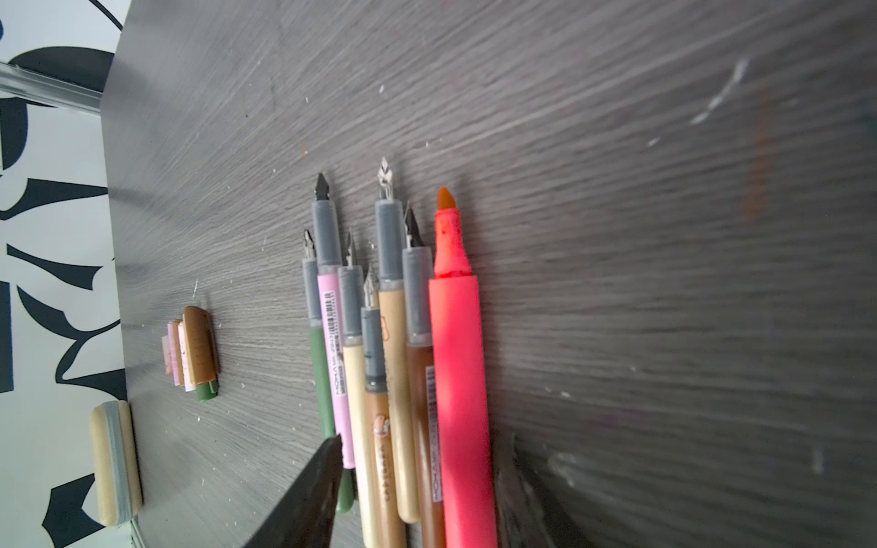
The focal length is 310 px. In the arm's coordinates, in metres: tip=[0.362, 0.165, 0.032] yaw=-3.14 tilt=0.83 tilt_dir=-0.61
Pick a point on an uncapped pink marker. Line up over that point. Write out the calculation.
Uncapped pink marker: pixel (458, 378)
Going straight down, the gripper lands at: (433, 442)
Error right in the image ≈ 0.011 m
Error up in the image ≈ 0.023 m
Image right, in the arm's axes = (cos(yaw), sin(yaw)) = (cos(-3.14), sin(-3.14)) = (-1.000, -0.002)
Image up, in the arm's axes = (-sin(yaw), cos(yaw)) = (0.002, -1.000)
Move = error right × image right + error up × image up = 0.011 × (-1.000, -0.002) + 0.023 × (0.002, -1.000) = (-0.011, -0.023) m
New position = tip + move = (0.362, 0.165) + (-0.011, -0.023) = (0.351, 0.142) m
Distance to move = √((-0.011)² + (-0.023)²) = 0.025 m
Lined up to begin with (within 0.02 m)? 0.025 ≥ 0.02, so no
